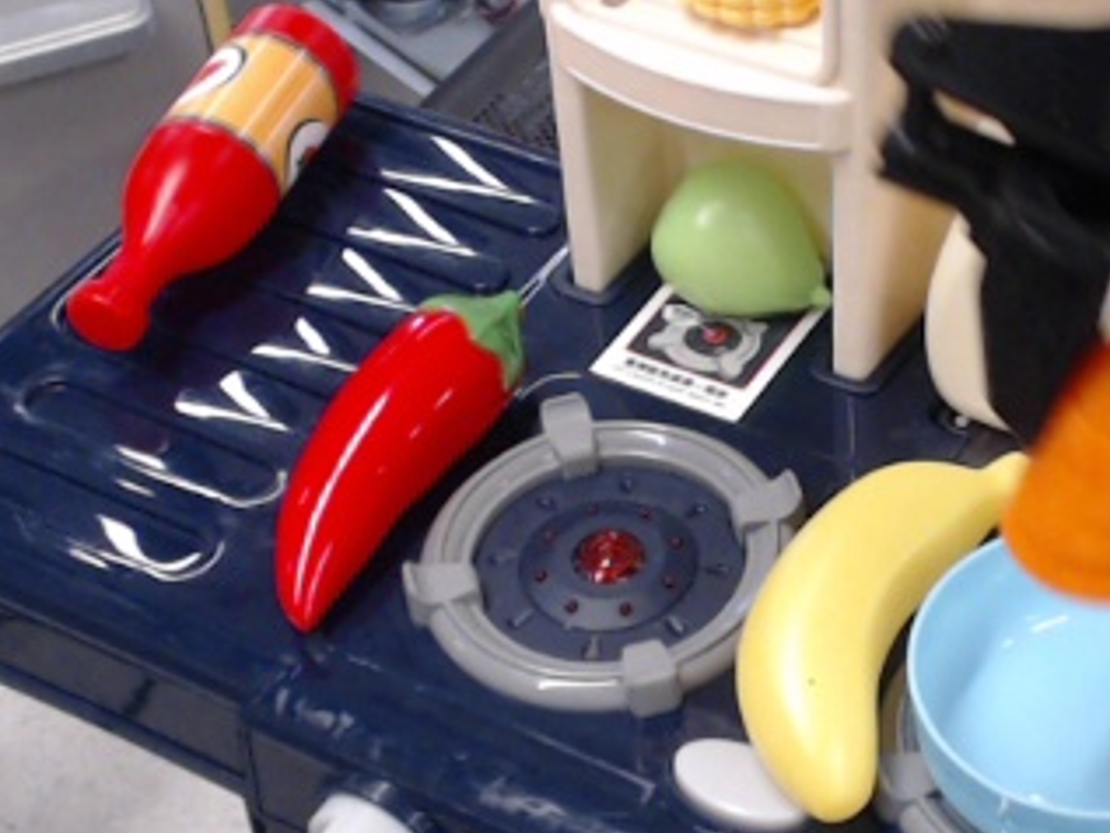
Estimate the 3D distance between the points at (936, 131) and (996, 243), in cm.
2.2
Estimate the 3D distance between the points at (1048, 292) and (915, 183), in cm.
2.9
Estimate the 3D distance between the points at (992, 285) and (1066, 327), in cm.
2.9
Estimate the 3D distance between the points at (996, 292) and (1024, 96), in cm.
3.3
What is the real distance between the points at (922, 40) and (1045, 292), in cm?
4.2
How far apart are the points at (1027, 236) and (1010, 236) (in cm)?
0.3
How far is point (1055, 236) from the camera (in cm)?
32.1
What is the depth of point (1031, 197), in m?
0.321
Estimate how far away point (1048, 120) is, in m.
0.310
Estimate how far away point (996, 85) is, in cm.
31.4
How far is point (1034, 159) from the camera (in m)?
0.321
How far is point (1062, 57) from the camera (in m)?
0.319
